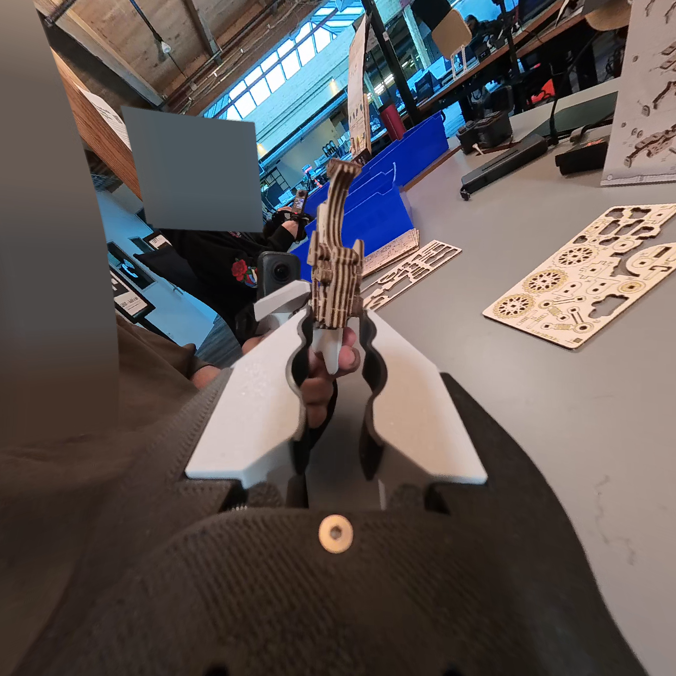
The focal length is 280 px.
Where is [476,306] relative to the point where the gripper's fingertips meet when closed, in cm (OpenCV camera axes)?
(14.5, -1.9, 14.4)

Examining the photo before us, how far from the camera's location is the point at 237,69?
195.90 inches

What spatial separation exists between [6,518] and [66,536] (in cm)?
2.5

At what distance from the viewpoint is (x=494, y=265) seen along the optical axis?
12.98 inches

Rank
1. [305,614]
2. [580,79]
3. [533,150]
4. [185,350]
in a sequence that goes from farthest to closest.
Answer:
[580,79]
[533,150]
[185,350]
[305,614]

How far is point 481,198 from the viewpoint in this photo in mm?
486

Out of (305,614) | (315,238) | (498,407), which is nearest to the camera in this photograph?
(305,614)

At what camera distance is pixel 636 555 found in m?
0.122

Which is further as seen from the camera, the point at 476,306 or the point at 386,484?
the point at 476,306

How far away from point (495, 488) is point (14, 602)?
184 millimetres

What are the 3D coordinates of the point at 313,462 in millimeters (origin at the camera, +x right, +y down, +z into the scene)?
(-23, 120, 273)

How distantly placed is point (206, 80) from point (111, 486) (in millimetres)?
6903

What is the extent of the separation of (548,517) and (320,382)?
0.192m

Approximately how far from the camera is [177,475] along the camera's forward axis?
0.063 metres

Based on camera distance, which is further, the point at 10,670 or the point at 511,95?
the point at 511,95

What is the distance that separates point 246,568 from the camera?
0.046 m

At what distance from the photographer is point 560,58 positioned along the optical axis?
1.685m

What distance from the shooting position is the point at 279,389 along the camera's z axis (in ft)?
0.281

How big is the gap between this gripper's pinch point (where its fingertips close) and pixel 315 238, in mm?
40

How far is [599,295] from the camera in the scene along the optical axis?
220 mm

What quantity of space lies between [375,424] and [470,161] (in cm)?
81.3

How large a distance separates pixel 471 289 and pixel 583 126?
1.265 feet

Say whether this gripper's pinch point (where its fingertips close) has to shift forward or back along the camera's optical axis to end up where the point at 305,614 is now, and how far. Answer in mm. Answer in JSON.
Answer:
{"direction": "back", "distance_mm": 112}

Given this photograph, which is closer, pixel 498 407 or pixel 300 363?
pixel 300 363

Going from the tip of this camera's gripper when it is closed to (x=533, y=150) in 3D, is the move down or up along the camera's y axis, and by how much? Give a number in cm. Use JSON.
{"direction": "up", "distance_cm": 29.3}

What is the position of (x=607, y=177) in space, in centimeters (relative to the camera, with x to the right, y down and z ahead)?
(29.2, -17.4, 30.7)

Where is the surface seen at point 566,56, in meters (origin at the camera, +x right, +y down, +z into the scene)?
(1.418, -1.751, 1.762)
